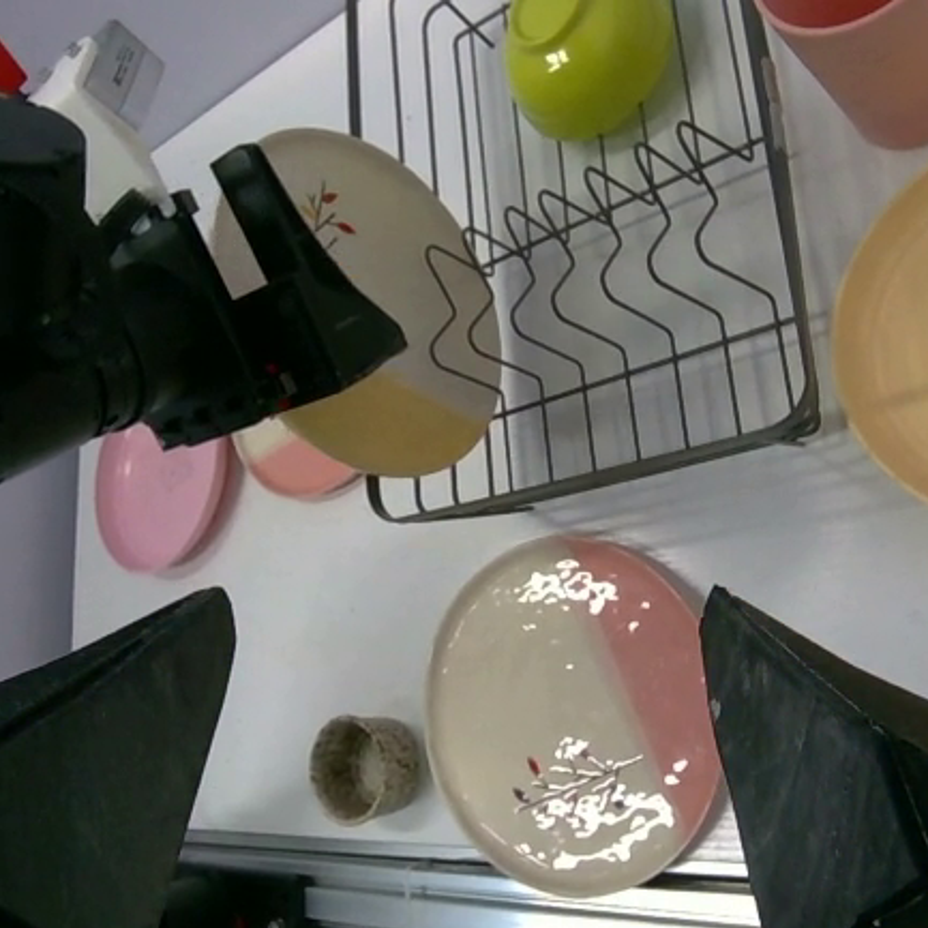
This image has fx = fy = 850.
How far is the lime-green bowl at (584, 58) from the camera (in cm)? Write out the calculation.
Real size ≈ 9.7 cm
Edges: (506, 69), (663, 69)
Size in the image = 663 - 506 = 157 px
Depth = focal length × real size / size in the image = 850 × 9.7 / 157 = 52.5 cm
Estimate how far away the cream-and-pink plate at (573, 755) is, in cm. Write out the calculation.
Real size ≈ 21.0 cm
Edges: (541, 540), (595, 894)
Size in the image = √((595 - 541)² + (894 - 540)²) = 358 px
Depth = focal length × real size / size in the image = 850 × 21.0 / 358 = 49.9 cm
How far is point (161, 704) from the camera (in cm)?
11.9
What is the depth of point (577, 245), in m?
0.553
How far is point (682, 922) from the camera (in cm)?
45.4
